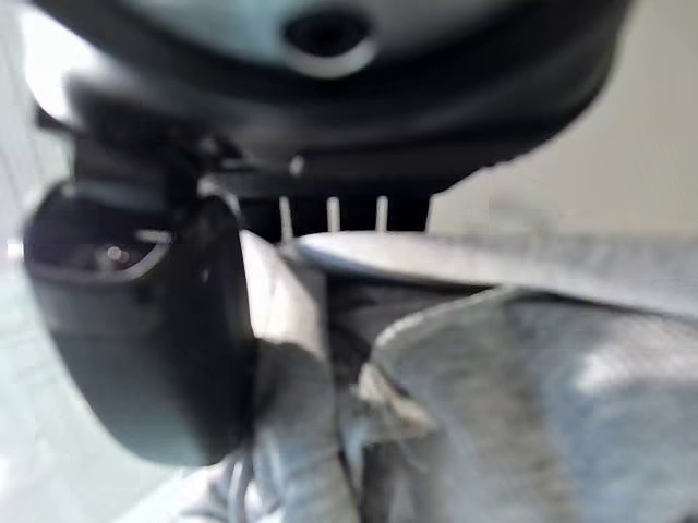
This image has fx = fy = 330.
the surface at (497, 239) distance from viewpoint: 8.7 cm
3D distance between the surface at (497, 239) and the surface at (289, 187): 5.6 cm
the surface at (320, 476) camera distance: 7.5 cm
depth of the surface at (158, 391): 6.5 cm
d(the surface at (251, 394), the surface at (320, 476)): 2.6 cm
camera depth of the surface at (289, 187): 8.1 cm
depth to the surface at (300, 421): 7.8 cm
